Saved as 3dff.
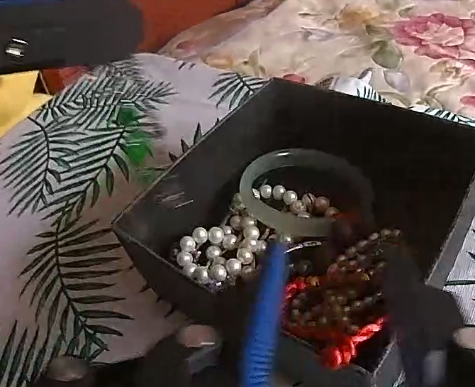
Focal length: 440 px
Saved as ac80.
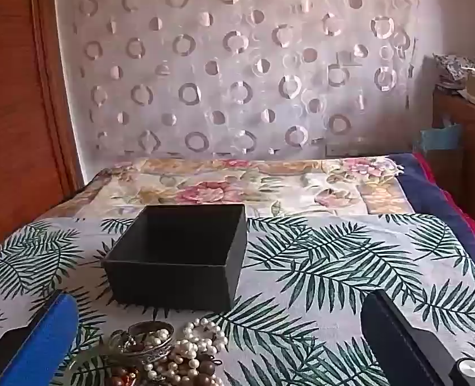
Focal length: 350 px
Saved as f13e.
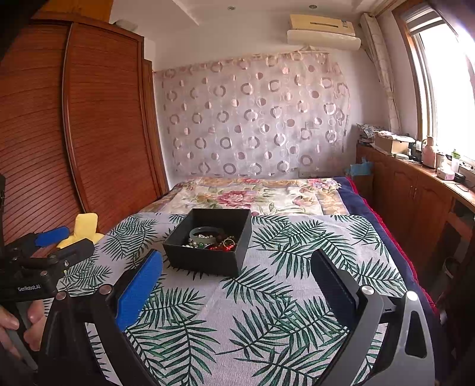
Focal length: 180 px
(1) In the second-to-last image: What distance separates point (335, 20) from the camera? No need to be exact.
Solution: about 1893 mm
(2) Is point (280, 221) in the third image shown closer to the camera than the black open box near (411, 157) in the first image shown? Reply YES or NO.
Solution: NO
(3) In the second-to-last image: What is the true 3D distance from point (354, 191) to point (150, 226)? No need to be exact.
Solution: about 961 mm
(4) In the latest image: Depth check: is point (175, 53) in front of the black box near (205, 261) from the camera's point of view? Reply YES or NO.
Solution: NO
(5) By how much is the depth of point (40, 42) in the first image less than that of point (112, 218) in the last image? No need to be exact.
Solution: 848 mm
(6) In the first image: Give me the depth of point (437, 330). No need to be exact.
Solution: about 78 mm
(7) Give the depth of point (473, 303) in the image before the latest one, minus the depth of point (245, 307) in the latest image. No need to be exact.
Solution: 62 mm
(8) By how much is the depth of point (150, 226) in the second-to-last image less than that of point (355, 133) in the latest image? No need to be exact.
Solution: 1308 mm
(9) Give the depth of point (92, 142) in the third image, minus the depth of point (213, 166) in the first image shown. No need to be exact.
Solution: 531 mm
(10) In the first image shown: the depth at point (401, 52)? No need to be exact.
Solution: about 878 mm
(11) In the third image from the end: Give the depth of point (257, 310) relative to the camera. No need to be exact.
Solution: about 93 mm
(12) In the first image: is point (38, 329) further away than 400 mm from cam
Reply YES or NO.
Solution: NO
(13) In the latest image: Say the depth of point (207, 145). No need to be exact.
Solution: about 2173 mm
